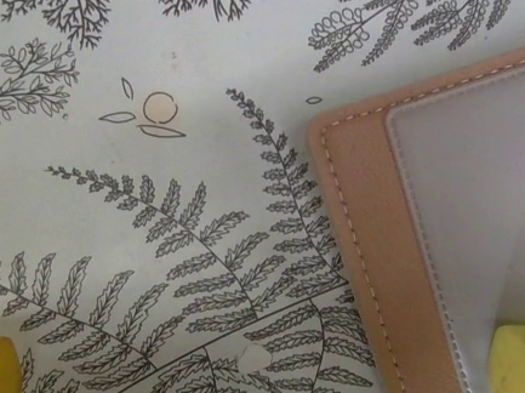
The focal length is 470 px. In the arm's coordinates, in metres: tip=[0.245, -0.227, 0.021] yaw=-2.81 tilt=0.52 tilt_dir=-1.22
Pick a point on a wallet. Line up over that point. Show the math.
Wallet: pixel (475, 181)
Where the gripper would land: (253, 345)
Gap right in the picture ~ 0.048 m
Gap up in the picture ~ 0.034 m
Picture right, in the arm's axes = (cos(yaw), sin(yaw)) = (cos(-2.81), sin(-2.81)) = (-0.946, -0.326)
Picture up, in the arm's axes = (-sin(yaw), cos(yaw)) = (0.326, -0.946)
Move = gap right * picture right + gap up * picture up = 0.048 * (-0.946, -0.326) + 0.034 * (0.326, -0.946) = (-0.034, -0.048) m
Target = tip + move = (0.245, -0.227) + (-0.034, -0.048) = (0.211, -0.275) m
Length of the move = sqrt((-0.034)**2 + (-0.048)**2) = 0.059 m
Lined up before moving (within 0.02 m)? 0.059 >= 0.02, so no
